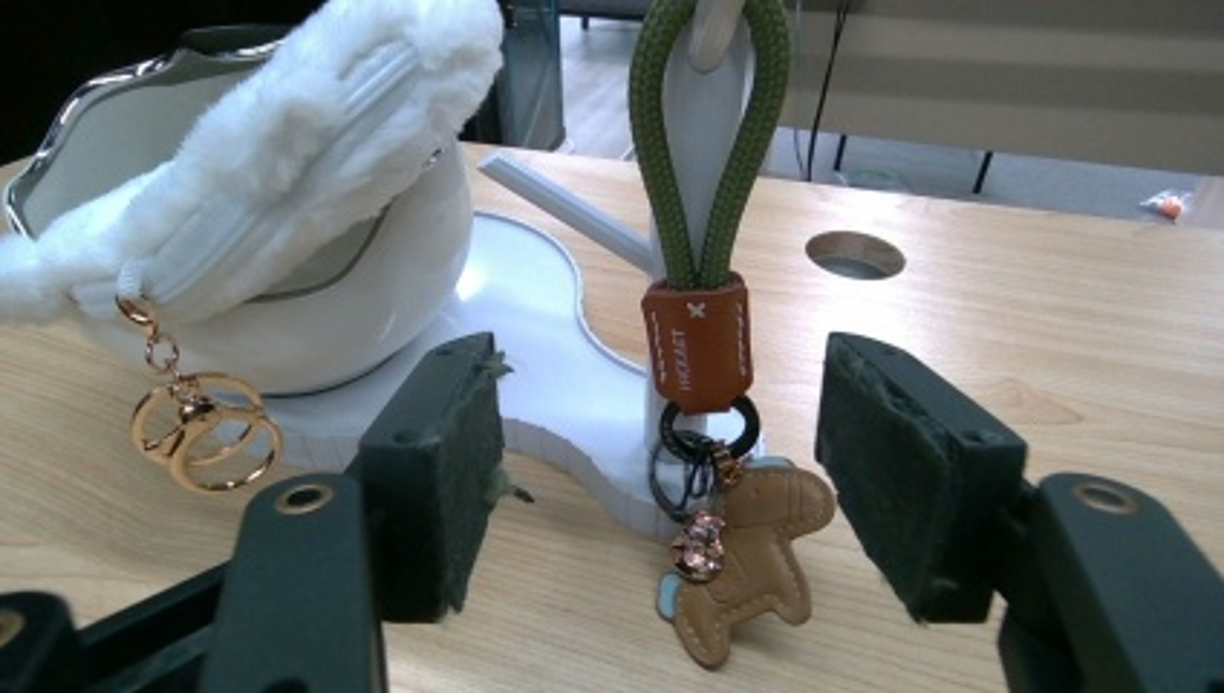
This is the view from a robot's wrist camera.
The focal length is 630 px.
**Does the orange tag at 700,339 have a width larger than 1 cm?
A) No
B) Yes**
B

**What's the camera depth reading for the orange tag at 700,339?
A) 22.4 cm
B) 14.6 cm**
B

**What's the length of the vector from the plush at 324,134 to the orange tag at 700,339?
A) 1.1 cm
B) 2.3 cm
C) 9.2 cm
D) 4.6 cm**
C

